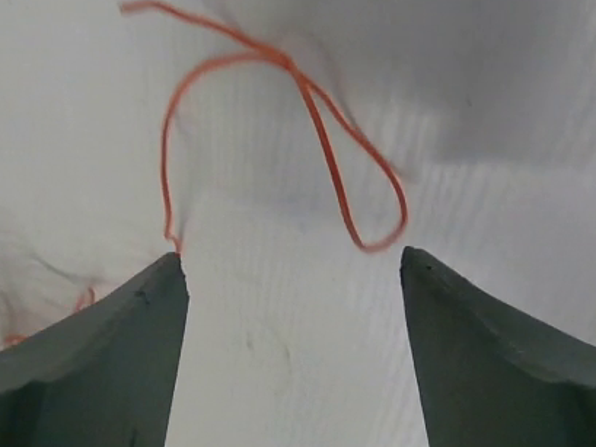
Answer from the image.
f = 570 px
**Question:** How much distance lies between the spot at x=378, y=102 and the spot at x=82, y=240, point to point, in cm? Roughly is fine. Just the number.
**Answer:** 14

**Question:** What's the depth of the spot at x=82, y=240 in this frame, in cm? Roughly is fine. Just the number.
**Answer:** 24

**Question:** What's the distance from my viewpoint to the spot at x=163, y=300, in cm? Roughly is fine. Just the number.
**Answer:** 13

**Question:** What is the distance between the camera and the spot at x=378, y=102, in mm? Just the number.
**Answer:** 168

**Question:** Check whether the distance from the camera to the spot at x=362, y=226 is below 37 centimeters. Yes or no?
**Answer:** yes

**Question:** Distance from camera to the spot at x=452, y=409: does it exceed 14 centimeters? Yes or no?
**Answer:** no

